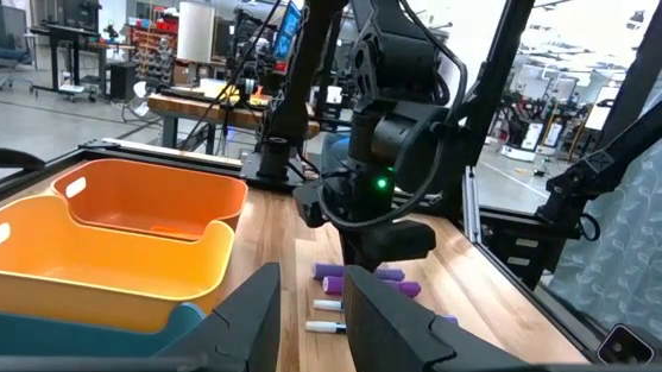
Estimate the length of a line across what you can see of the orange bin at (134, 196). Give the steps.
Actual size ~ 23.3 cm
Edges: (52, 184), (240, 212)
Apparent size = sqrt((240 - 52)**2 + (212 - 184)**2) = 190 px
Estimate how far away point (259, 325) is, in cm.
6.9
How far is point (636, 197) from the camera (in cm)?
178.3
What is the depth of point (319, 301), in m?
0.440
